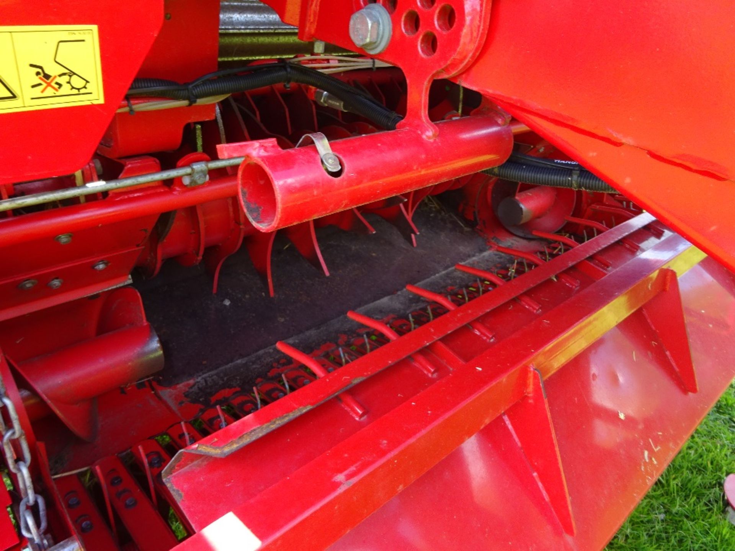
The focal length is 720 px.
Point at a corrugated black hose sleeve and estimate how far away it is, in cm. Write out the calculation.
Location: (550, 177)
Opposite edges: (482, 171), (617, 192)
Apparent span = sqrt((617 - 482)**2 + (192 - 171)**2) = 137 px
True span ~ 26.5 cm
Depth = focal length * true span / apparent span = 720 * 26.5 / 137 = 139.3 cm
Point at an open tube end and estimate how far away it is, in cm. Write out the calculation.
Location: (257, 195)
Opposite edges: (248, 160), (267, 230)
Apparent span = sqrt((267 - 248)**2 + (230 - 160)**2) = 73 px
True span ~ 9.1 cm
Depth = focal length * true span / apparent span = 720 * 9.1 / 73 = 89.8 cm
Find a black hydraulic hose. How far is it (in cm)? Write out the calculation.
Location: (271, 79)
Opposite edges: (137, 79), (401, 118)
Apparent span = sqrt((401 - 137)**2 + (118 - 79)**2) = 267 px
True span ~ 50.3 cm
Depth = focal length * true span / apparent span = 720 * 50.3 / 267 = 135.6 cm
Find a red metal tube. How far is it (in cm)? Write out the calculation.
Location: (361, 168)
Opposite edges: (239, 194), (511, 139)
Apparent span = sqrt((511 - 239)**2 + (194 - 139)**2) = 278 px
True span ~ 35.5 cm
Depth = focal length * true span / apparent span = 720 * 35.5 / 278 = 91.9 cm
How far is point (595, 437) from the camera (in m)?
1.374
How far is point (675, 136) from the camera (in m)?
0.777
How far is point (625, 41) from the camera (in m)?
0.792
